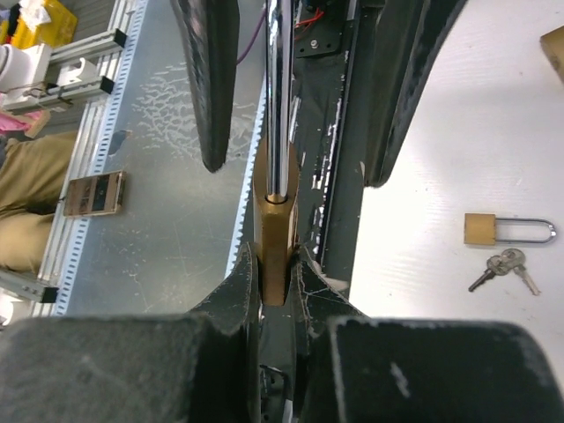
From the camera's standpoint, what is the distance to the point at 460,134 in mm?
365

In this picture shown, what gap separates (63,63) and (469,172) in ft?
2.975

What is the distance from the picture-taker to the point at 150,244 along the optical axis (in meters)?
0.546

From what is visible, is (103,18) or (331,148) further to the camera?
(103,18)

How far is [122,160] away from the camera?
63.2 centimetres

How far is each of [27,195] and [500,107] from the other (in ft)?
3.189

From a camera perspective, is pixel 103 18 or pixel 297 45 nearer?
pixel 297 45

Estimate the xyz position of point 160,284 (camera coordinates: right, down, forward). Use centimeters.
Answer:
(-18.2, 10.8, 51.7)

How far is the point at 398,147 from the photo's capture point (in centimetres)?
9.7

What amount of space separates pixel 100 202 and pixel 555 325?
0.655 metres

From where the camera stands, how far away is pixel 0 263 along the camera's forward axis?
2.397ft

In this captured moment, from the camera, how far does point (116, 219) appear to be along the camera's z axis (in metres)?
0.600

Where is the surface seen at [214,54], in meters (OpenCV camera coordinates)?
(-0.017, -0.040, 0.087)

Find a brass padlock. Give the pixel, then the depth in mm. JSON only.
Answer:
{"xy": [275, 231], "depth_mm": 109}

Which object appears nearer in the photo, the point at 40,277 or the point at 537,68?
the point at 537,68

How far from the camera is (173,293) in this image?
0.502m

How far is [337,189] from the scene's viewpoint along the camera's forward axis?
424 mm

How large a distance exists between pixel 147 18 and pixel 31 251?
53.5 cm
